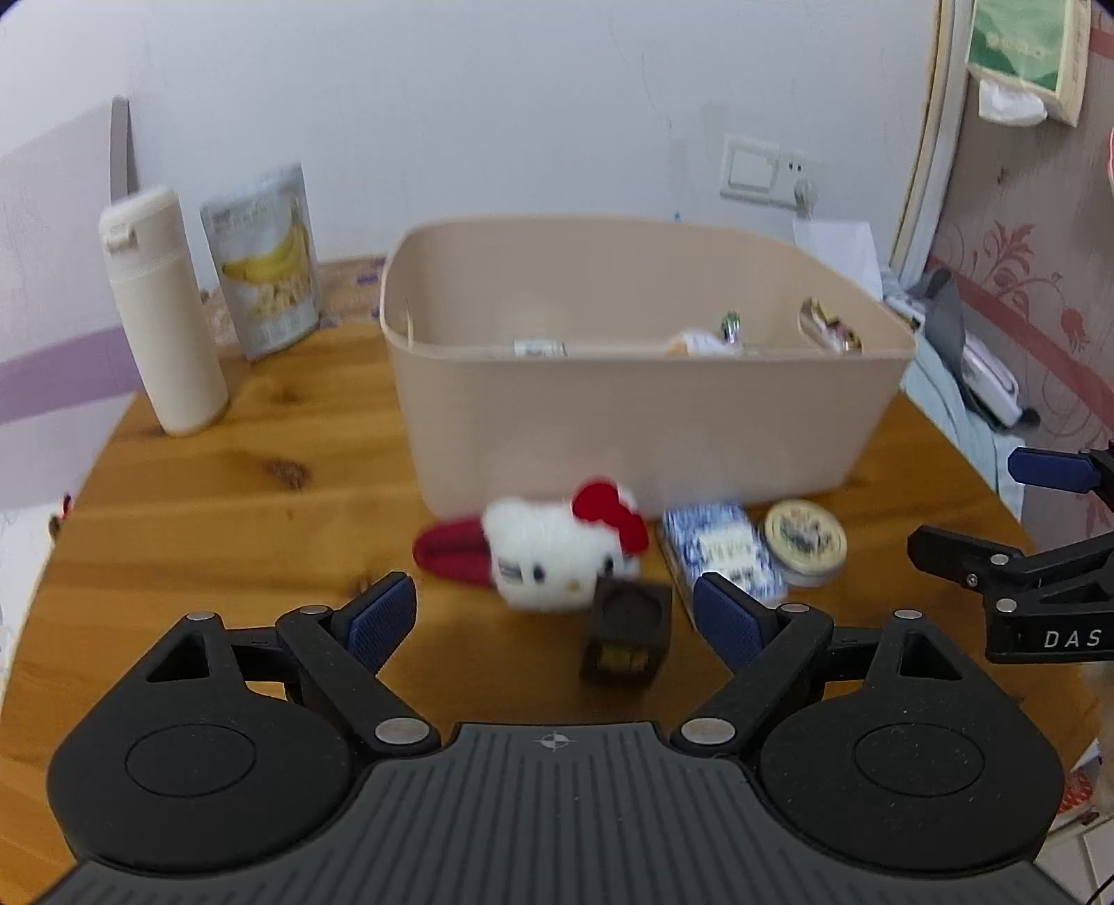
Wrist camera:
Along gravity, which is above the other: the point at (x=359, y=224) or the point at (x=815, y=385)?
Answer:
the point at (x=815, y=385)
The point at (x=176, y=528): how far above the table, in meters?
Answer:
approximately 0.000 m
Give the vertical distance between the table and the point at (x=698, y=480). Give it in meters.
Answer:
approximately 0.042 m
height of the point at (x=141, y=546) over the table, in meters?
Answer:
approximately 0.000 m
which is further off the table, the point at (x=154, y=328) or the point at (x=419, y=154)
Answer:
the point at (x=419, y=154)
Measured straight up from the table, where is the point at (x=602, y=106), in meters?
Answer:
approximately 0.191 m
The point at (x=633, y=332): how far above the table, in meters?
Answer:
approximately 0.024 m
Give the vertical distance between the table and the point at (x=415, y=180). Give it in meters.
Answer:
approximately 0.095 m
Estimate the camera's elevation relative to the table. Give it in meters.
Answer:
approximately 0.215 m
